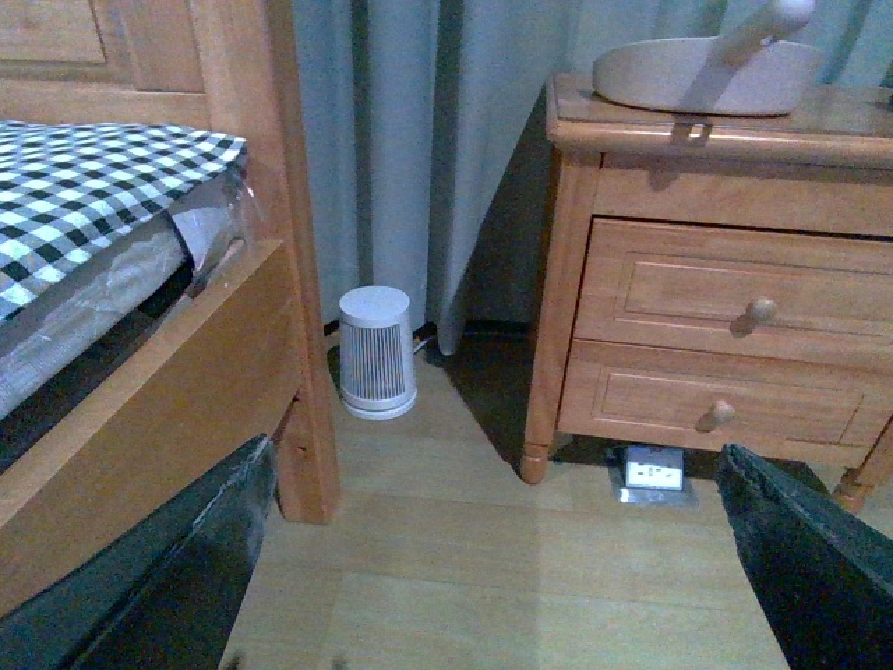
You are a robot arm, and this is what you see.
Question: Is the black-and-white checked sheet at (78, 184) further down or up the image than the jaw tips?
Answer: up

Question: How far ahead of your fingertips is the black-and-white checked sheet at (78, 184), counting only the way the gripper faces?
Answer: approx. 23.9 cm

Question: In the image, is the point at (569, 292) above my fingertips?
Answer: yes

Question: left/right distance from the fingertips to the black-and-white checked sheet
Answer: left: 21.7 cm

